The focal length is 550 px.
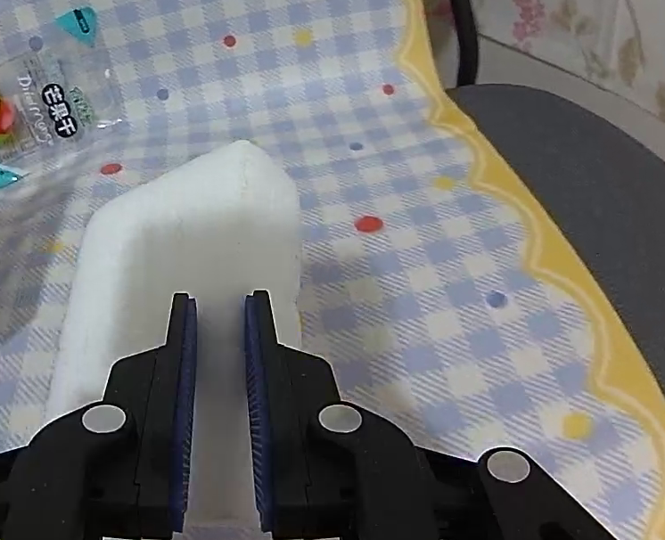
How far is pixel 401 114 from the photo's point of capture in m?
0.382

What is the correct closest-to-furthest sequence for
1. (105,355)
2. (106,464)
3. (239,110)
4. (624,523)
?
(106,464), (105,355), (624,523), (239,110)

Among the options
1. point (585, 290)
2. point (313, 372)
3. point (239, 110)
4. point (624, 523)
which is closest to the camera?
point (313, 372)

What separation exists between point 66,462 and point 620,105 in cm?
55.3

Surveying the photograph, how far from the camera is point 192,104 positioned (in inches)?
15.41

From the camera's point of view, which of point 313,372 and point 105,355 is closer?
point 313,372

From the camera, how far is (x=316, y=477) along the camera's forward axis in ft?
0.255

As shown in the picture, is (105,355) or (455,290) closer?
(105,355)

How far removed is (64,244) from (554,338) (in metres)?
0.258

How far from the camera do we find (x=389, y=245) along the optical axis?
0.288m

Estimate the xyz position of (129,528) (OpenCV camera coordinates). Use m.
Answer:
(-0.026, 0.038, 0.069)

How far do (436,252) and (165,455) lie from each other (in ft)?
0.728

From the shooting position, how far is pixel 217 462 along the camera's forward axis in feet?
0.380

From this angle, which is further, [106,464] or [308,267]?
[308,267]

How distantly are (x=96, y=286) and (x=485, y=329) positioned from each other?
16.8 centimetres

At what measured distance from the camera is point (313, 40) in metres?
0.385

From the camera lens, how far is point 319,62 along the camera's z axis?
39.4 cm

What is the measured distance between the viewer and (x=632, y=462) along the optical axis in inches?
7.49

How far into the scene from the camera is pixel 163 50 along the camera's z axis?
36.4 cm

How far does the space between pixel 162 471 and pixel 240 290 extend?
0.205 feet

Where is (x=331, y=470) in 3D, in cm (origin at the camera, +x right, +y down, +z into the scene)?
(0.1, 3.0, 8.0)

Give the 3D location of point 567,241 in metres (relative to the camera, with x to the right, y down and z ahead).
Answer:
(0.126, -0.010, 0.276)

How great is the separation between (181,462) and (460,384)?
0.168 m
